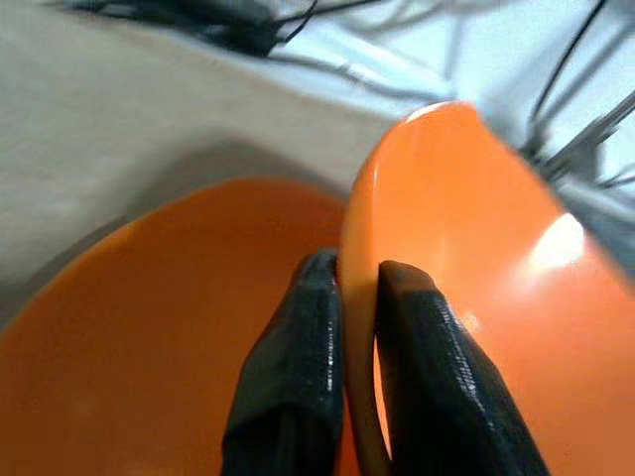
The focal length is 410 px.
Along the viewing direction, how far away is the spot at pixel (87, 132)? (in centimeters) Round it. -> Roughly 20 cm.
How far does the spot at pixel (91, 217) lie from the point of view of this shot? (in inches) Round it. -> Roughly 7 in.
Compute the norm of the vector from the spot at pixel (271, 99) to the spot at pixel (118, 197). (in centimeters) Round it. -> Roughly 16 cm.
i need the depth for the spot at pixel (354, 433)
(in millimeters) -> Roughly 67 mm.
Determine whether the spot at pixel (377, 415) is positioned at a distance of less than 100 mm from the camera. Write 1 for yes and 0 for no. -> 1
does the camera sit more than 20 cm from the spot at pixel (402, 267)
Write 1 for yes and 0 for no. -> 0
